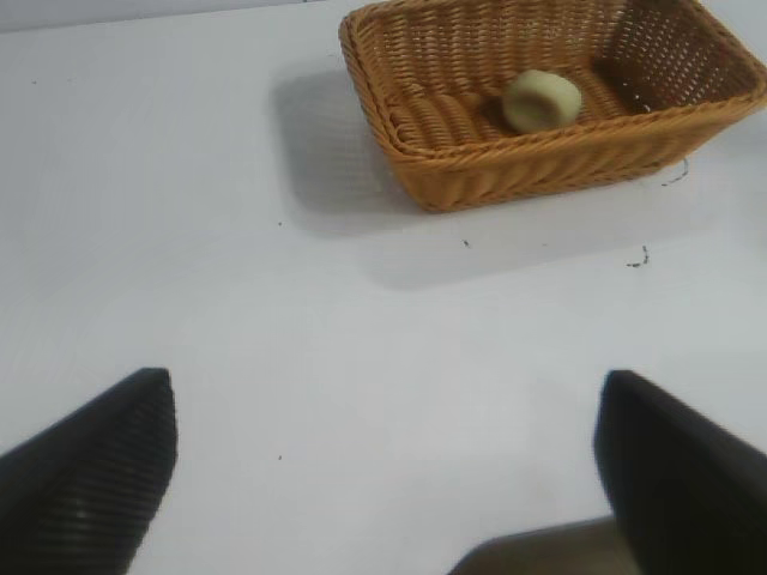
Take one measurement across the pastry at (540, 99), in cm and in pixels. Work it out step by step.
Actual size ≈ 5.8 cm
Opposite edges: (502, 106), (580, 93)
Size in the image = √((580 − 502)² + (106 − 93)²) = 79 px
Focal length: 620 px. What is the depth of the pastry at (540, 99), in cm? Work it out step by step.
Distance from the camera = focal length × actual size / size in the image = 620 × 5.8 / 79 = 45.5 cm
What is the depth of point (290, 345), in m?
0.383
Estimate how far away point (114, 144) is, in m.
0.487
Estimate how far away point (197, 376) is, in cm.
37.0
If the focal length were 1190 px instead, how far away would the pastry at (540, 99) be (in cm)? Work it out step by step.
Distance from the camera = focal length × actual size / size in the image = 1190 × 5.8 / 79 = 87.4 cm
